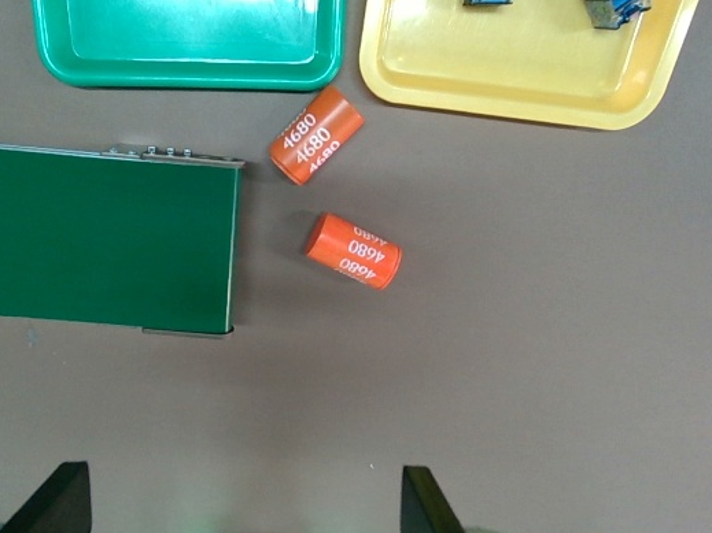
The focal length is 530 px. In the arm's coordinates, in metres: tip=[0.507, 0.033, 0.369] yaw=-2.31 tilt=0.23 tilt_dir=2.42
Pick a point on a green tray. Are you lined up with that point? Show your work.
Green tray: pixel (113, 29)
Spot straight below the gripper: (268, 217)
Error right in the image ≈ -0.130 m
Error up in the image ≈ 0.168 m
Image right, in the arm's axes = (cos(yaw), sin(yaw)) = (cos(-2.31), sin(-2.31)) = (-0.674, -0.739)
Image up, in the arm's axes = (-sin(yaw), cos(yaw)) = (0.739, -0.674)
Move = error right * image right + error up * image up = -0.130 * (-0.674, -0.739) + 0.168 * (0.739, -0.674) = (0.212, -0.017) m
Target = tip + move = (0.507, 0.033) + (0.212, -0.017) = (0.719, 0.016) m
Length of the move = sqrt(0.212^2 + (-0.017)^2) = 0.213 m
Lined up (within 0.02 m)? 0.213 >= 0.02, so no
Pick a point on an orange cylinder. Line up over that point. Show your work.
Orange cylinder: pixel (351, 250)
Spot straight below the gripper: (268, 217)
Error right in the image ≈ 0.077 m
Error up in the image ≈ -0.023 m
Image right, in the arm's axes = (cos(yaw), sin(yaw)) = (cos(-2.31), sin(-2.31)) = (-0.674, -0.739)
Image up, in the arm's axes = (-sin(yaw), cos(yaw)) = (0.739, -0.674)
Move = error right * image right + error up * image up = 0.077 * (-0.674, -0.739) + (-0.023) * (0.739, -0.674) = (-0.069, -0.041) m
Target = tip + move = (0.507, 0.033) + (-0.069, -0.041) = (0.438, -0.008) m
Length of the move = sqrt((-0.069)^2 + (-0.041)^2) = 0.080 m
Lined up to begin with (within 0.02 m)? 0.080 >= 0.02, so no
